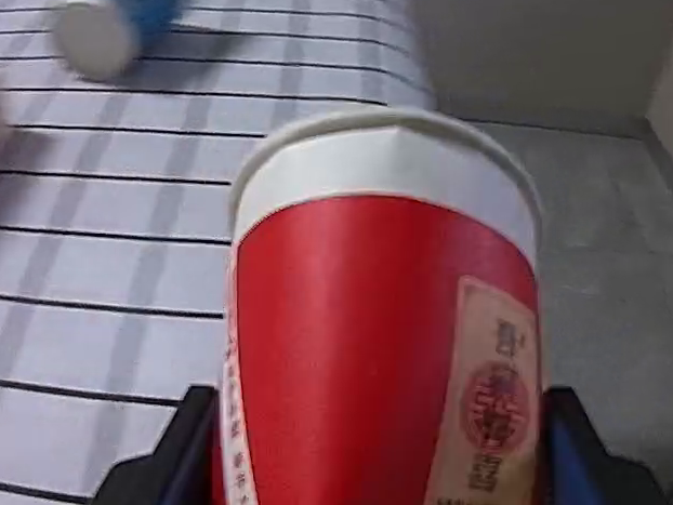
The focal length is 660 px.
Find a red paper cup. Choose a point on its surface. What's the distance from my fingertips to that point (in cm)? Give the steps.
Where the fingertips would meet: at (374, 404), depth ≈ 13.1 cm
Red paper cup: at (386, 361), depth ≈ 8.2 cm
Ahead = object depth - fingertip depth = 8.2 - 13.1 = -4.9 cm
Right of the fingertips ≈ 0.2 cm
Down from the fingertips ≈ -1.8 cm
Distance = √(ahead² + right² + down²) = √((-4.9)² + 0.2² + (-1.8)²) = 5.2 cm
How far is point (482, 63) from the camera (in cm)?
169.5
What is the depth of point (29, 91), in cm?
31.2
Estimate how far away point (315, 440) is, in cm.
7.7
